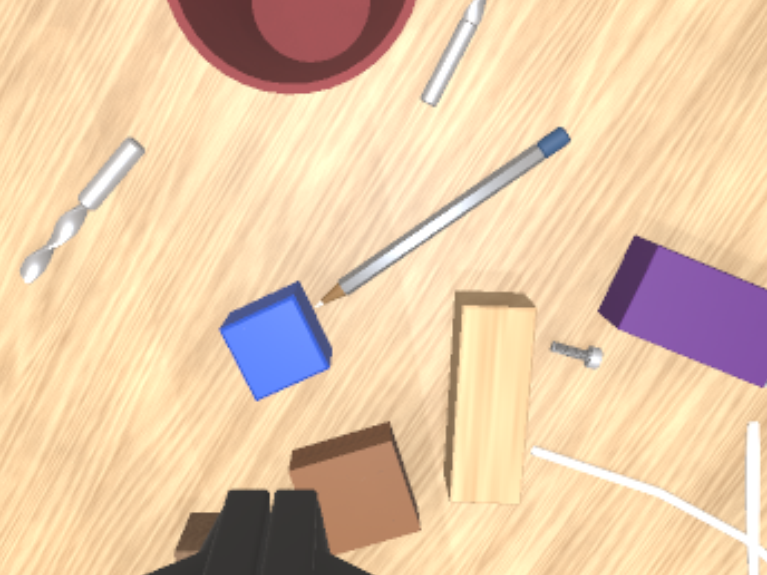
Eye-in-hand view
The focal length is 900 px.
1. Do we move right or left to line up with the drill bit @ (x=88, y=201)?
Left.
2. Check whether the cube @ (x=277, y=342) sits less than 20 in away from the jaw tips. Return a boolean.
True
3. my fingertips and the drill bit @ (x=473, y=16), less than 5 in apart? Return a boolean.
False
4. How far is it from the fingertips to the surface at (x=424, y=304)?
Approx. 10.2 in.
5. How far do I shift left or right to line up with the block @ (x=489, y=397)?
2.8 in to the right.
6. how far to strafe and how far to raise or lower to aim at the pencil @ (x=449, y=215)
2.2 in to the right, 0.9 in up.
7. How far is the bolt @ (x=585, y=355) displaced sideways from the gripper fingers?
4.6 in to the right.
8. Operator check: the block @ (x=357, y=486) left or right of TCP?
Right.
